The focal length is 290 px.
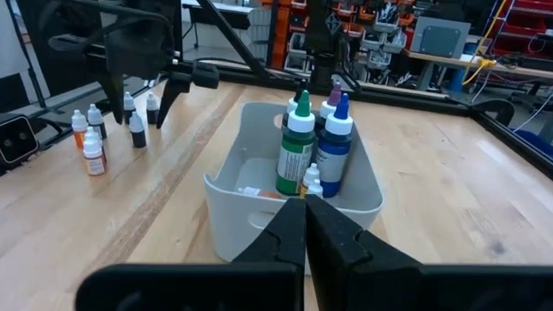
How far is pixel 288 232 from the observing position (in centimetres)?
7.4

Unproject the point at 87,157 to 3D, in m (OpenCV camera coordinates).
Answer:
(-0.209, 0.002, 0.318)

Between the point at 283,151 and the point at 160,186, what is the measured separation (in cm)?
14.4

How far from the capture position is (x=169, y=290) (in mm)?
37

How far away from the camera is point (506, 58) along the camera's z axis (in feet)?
6.833

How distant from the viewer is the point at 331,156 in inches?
12.28

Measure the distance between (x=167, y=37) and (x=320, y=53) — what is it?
40.5cm

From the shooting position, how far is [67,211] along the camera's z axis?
0.276 metres

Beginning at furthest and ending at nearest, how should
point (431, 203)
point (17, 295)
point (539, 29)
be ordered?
1. point (539, 29)
2. point (431, 203)
3. point (17, 295)

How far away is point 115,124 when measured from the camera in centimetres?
44.4

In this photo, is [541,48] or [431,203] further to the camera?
[541,48]

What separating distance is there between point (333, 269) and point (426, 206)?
1.103 ft

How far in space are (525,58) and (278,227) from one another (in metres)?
2.826

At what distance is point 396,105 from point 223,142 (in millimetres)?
454

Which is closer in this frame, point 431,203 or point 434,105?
point 431,203

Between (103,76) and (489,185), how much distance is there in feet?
1.742

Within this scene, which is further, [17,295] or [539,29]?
[539,29]

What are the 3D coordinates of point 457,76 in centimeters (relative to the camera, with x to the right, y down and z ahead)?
(174.8, -76.1, 277.2)

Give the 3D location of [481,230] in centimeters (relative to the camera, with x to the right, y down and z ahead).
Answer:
(23.3, 8.5, 32.6)

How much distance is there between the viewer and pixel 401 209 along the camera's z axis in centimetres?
34.3

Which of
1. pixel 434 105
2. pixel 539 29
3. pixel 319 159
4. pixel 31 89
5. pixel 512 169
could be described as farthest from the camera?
pixel 539 29

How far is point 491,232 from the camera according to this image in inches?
12.81

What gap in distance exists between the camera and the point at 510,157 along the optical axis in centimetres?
51.6
